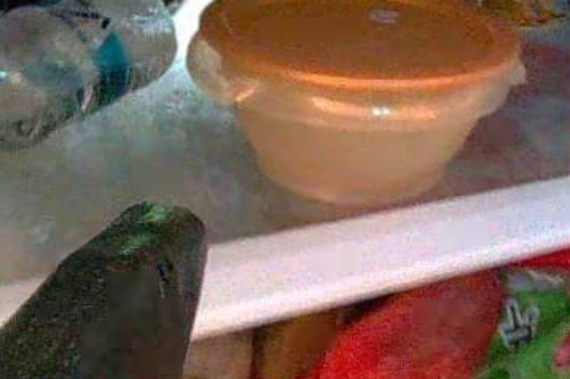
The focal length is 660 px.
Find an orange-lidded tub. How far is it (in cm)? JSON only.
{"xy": [357, 85], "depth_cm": 21.8}
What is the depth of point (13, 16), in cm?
27.9
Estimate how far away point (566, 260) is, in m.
0.332
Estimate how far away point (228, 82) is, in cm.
22.5
